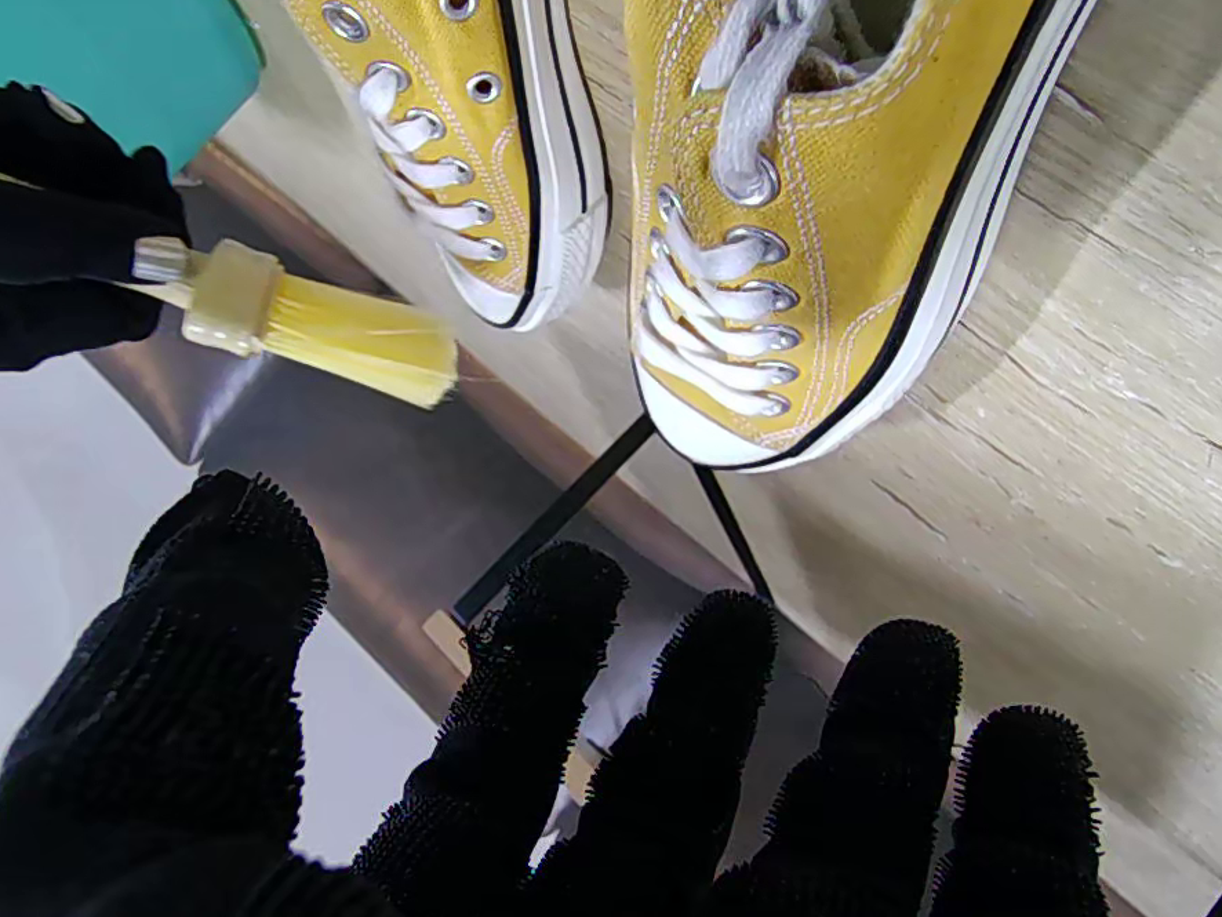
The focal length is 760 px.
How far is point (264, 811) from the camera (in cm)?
6.9
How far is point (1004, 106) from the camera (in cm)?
11.2
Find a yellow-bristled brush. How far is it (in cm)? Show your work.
Location: (308, 323)
Edges: (178, 279), (456, 372)
Apparent size = √((456 − 178)² + (372 − 279)²) = 293 px
Real size ≈ 8.9 cm
Distance from the camera = focal length × real size / apparent size = 760 × 8.9 / 293 = 23.1 cm
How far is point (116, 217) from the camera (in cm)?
21.8
